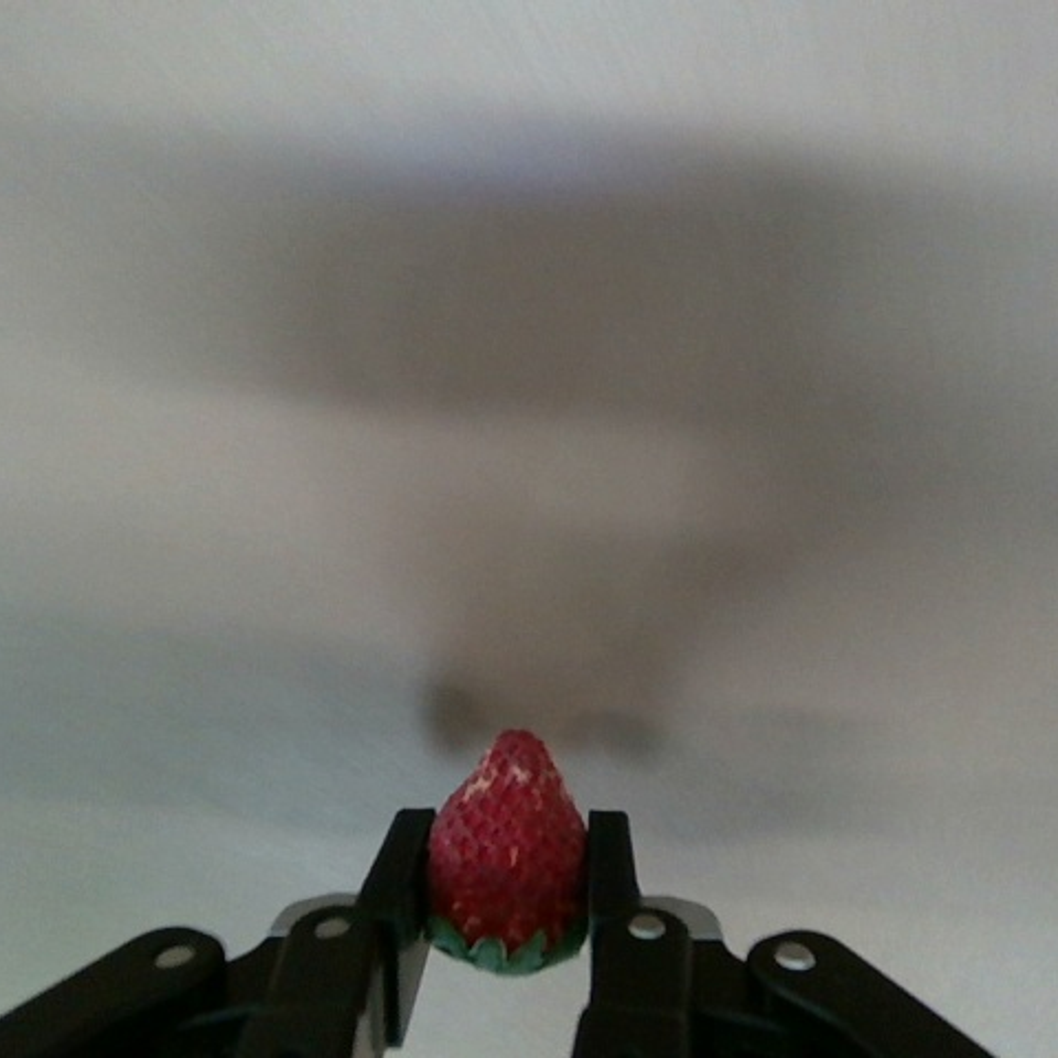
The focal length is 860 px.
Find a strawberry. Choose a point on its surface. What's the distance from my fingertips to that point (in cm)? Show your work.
Where the fingertips would meet: at (508, 861), depth ≈ 16.4 cm
Strawberry: at (508, 832), depth ≈ 13.2 cm
Forward = object depth - fingertip depth = 13.2 - 16.4 = -3.2 cm
Right of the fingertips ≈ 0.2 cm
Down from the fingertips ≈ -1.7 cm
Total distance = √(forward² + right² + down²) = √((-3.2)² + 0.2² + (-1.7)²) = 3.6 cm
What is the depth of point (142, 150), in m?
0.113
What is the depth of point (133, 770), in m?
0.166
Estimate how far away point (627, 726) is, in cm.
15.8
